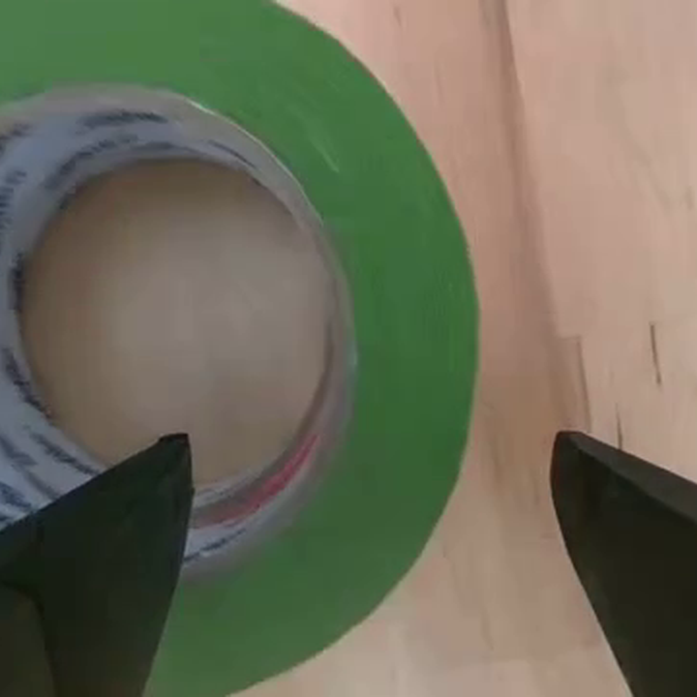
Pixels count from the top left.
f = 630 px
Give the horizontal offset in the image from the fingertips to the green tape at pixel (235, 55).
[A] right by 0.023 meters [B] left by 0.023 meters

B

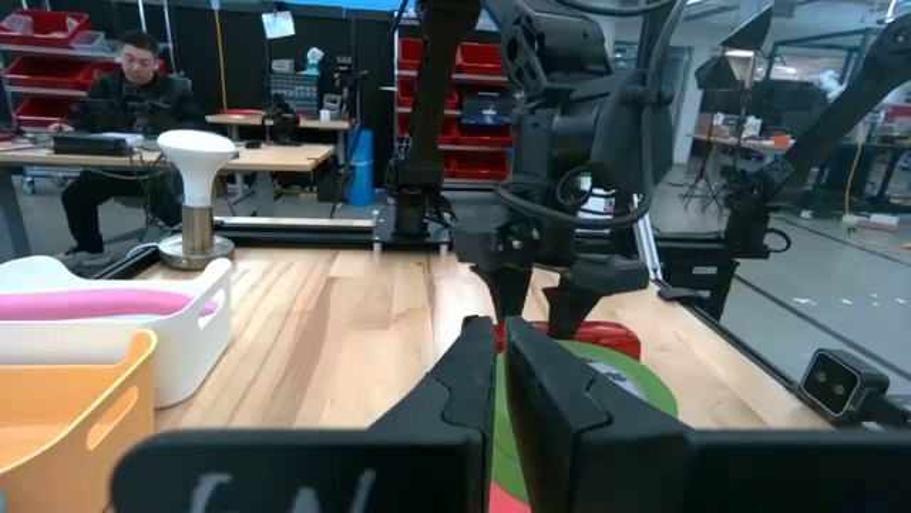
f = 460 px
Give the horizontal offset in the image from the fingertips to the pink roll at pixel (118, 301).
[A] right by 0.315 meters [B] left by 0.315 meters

B

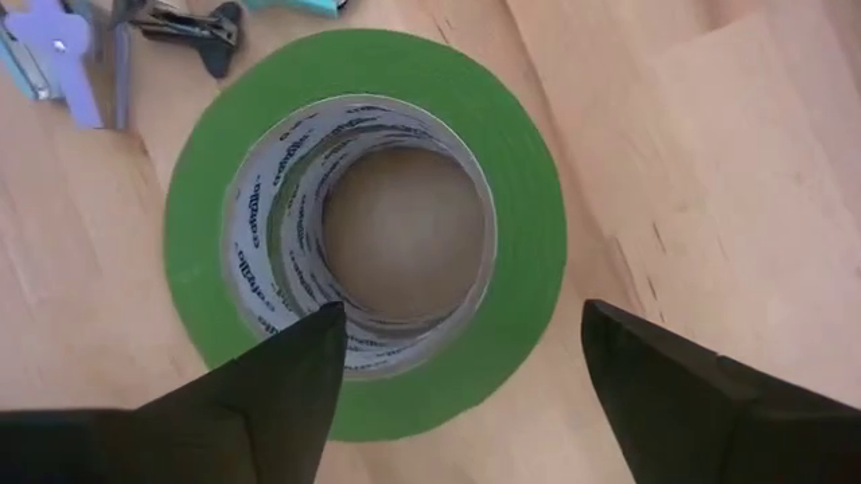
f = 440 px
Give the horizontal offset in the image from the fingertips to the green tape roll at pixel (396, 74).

Left by 0.020 meters

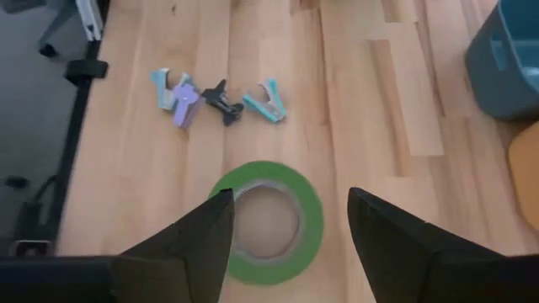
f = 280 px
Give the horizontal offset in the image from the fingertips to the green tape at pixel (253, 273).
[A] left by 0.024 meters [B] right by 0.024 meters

A

